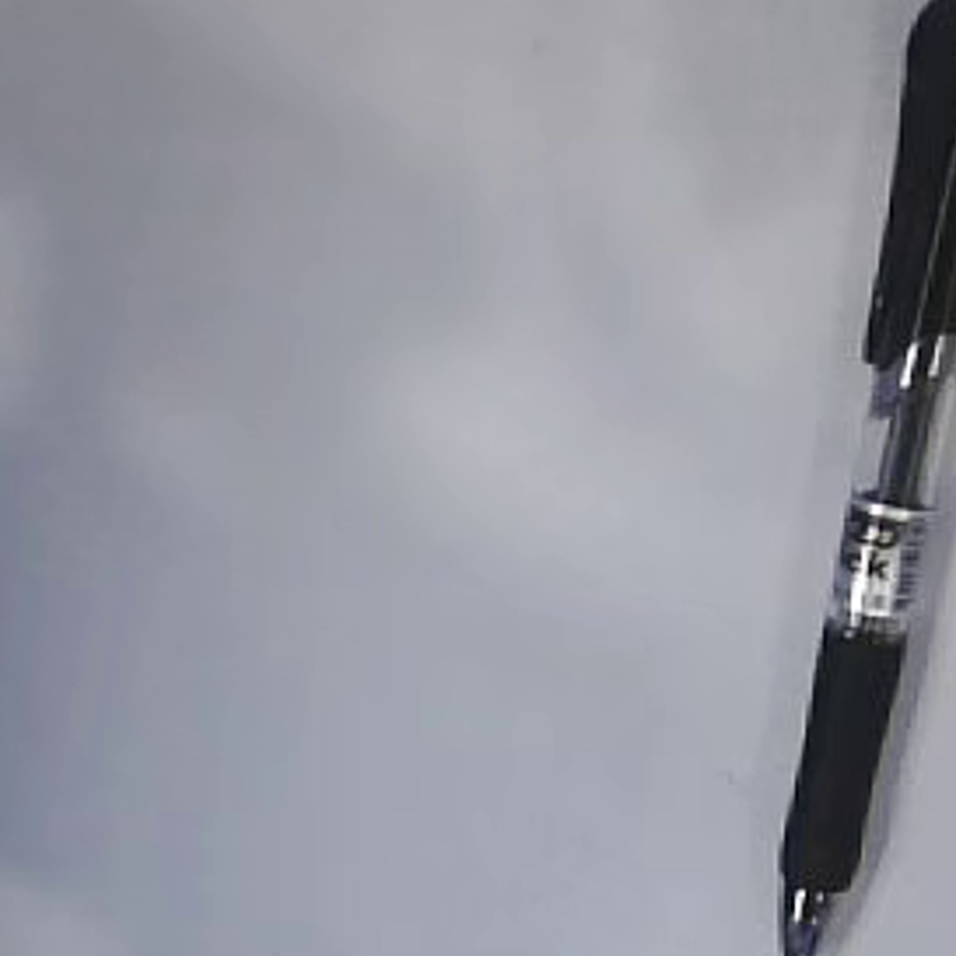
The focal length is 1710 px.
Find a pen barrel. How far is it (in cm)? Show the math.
Position in the image: (859, 667)
Edge pixels: (816, 888), (865, 636)
Span in the image = √((865 - 816)² + (888 - 636)²) = 257 px
Physical span ≈ 3.8 cm
Depth = focal length × physical span / span in the image = 1710 × 3.8 / 257 = 25.3 cm
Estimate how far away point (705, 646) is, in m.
0.26
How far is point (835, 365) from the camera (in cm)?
23.8
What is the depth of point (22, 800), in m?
0.33
